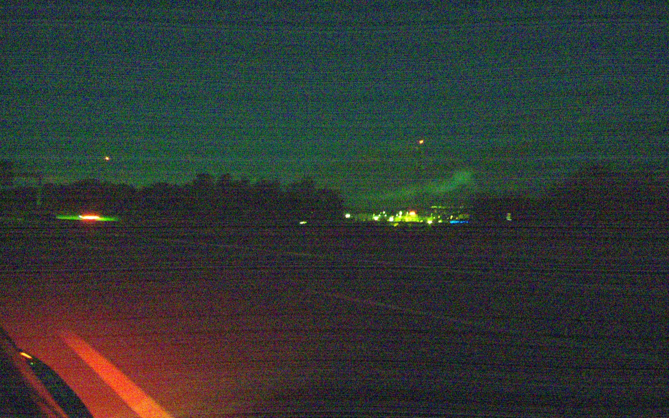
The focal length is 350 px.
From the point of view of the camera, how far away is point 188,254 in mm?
14004

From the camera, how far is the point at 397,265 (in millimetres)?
10143

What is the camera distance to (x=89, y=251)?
51.2 ft

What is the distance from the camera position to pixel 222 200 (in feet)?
206

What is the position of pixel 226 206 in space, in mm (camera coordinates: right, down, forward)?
(-18457, -318, 62419)

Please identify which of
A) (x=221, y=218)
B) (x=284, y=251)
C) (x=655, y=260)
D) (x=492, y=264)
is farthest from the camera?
(x=221, y=218)

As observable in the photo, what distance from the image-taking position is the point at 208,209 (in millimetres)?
61244

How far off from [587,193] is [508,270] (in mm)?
21273

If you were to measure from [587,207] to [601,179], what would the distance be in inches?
108

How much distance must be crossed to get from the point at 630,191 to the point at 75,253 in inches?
1343

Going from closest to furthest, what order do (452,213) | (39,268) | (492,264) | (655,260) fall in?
(655,260) < (492,264) < (39,268) < (452,213)

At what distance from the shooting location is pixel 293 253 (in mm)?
13905

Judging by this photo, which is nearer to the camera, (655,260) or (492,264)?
(655,260)

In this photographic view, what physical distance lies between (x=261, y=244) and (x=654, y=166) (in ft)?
95.4

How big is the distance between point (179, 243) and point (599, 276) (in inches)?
755

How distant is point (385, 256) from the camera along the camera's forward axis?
11931 millimetres

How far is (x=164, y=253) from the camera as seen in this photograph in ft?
47.3

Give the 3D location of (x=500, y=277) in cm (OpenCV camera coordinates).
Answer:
(399, 156, 808)

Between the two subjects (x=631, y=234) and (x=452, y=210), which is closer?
(x=631, y=234)

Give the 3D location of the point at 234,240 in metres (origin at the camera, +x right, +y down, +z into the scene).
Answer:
(-4.97, 1.66, 18.21)

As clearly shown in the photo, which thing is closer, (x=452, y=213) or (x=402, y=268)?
(x=402, y=268)

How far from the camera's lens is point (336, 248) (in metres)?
13.7

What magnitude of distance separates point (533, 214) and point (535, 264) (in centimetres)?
2674
